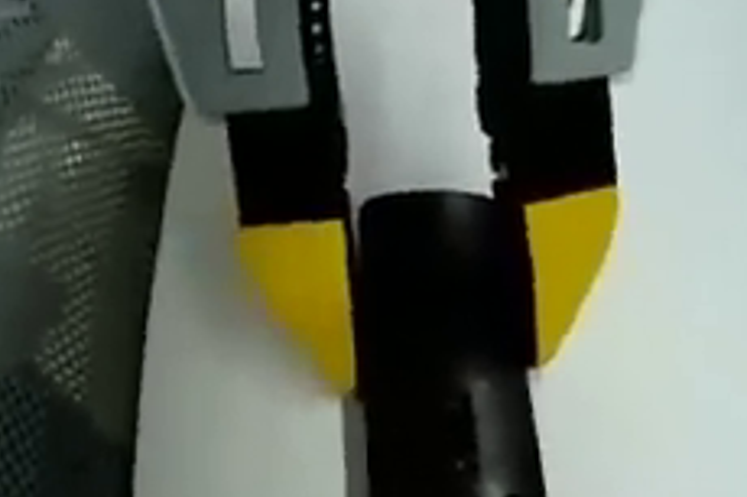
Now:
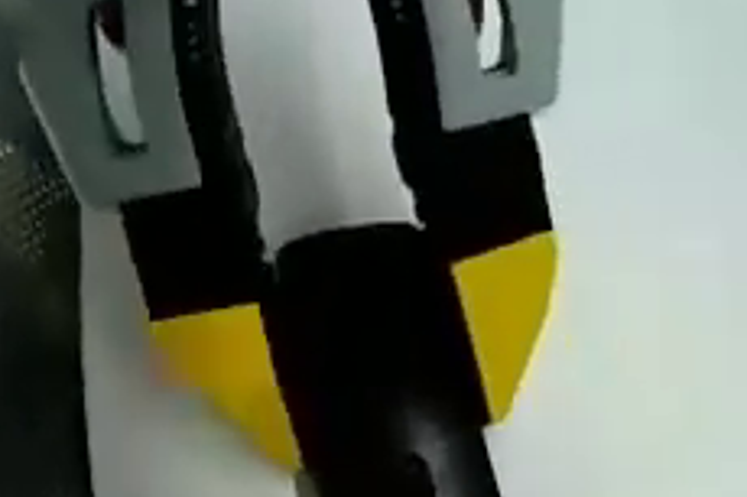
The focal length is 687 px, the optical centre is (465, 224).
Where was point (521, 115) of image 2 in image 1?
[600, 78]
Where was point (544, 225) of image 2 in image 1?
[609, 180]
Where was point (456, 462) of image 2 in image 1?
[498, 401]
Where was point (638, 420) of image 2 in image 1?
[673, 397]
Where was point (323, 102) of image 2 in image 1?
[416, 87]
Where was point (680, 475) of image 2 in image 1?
[708, 454]
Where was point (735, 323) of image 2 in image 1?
out of view
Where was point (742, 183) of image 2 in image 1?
out of view
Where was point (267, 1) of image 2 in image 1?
out of view
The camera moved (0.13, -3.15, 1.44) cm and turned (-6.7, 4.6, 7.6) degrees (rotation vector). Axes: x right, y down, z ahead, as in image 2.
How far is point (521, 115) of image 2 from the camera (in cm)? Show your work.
Match in image 1: (600, 78)
Lens distortion: small
Corrected for the turn = (600, 78) rotated by (6.7, -4.6, -7.6) degrees = (521, -20)
Shift in y = -20 - 115 = -135 px
Pixels from centre = -20 - 224 = -244 px
Depth = (focal length · move down - pixels from centre · move ahead) / shift = (687 · (-3.15) - (-244) · 1.44) / (-135) = (-2164.05 - (-351.36)) / (-135) = -1812.69 / (-135) = 13.4 cm
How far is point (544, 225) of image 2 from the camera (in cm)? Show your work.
Match in image 1: (609, 180)
Lens distortion: small
Corrected for the turn = (609, 180) rotated by (6.7, -4.6, -7.6) degrees = (542, 84)
Shift in y = 84 - 225 = -141 px
Pixels from centre = 84 - 224 = -140 px
Depth = (focal length · move down - pixels from centre · move ahead) / shift = (687 · (-3.15) - (-140) · 1.44) / (-141) = (-2164.05 - (-201.6)) / (-141) = -1962.45 / (-141) = 13.9 cm
